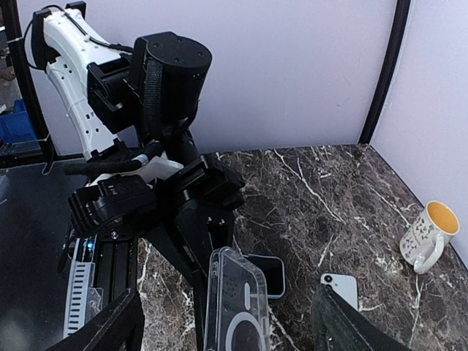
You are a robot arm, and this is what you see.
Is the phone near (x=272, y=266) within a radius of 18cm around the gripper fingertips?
no
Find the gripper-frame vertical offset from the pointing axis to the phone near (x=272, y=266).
down 22.7cm
